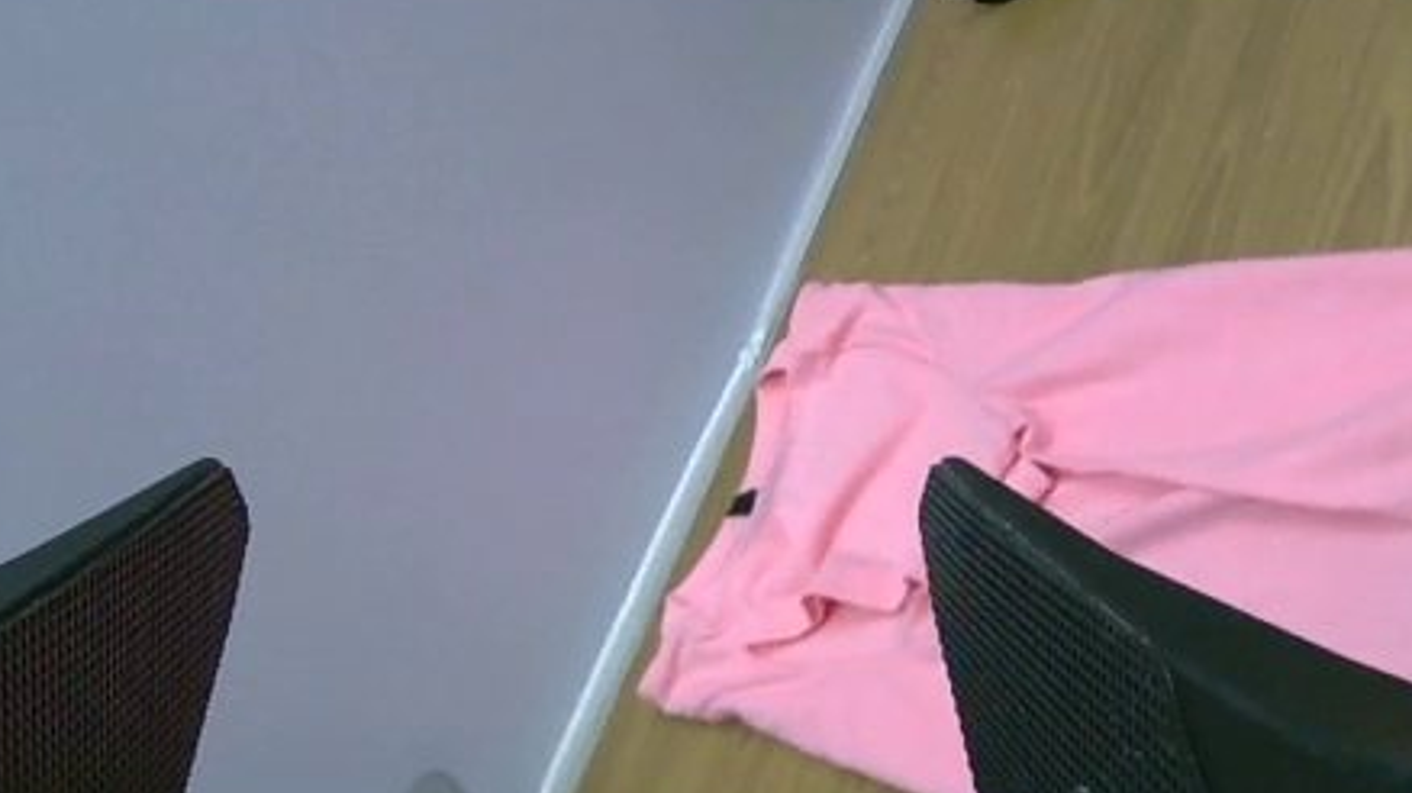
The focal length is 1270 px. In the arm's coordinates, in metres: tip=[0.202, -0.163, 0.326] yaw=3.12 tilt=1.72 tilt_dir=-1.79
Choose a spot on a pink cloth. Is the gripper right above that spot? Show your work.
Pink cloth: pixel (1381, 449)
Where the gripper would land: below the image
Error right in the image ≈ 0.008 m
Error up in the image ≈ 0.198 m
Image right, in the arm's axes = (cos(yaw), sin(yaw)) = (cos(3.12), sin(3.12)) = (-1.000, 0.022)
Image up, in the arm's axes = (-sin(yaw), cos(yaw)) = (-0.022, -1.000)
Move = error right × image right + error up × image up = 0.008 × (-1.000, 0.022) + 0.198 × (-0.022, -1.000) = (-0.012, -0.198) m
Goal = tip + move = (0.202, -0.163) + (-0.012, -0.198) = (0.190, -0.361) m
Length of the move = √((-0.012)² + (-0.198)²) = 0.198 m
Lined up (within 0.02 m)? 0.198 ≥ 0.02, so no
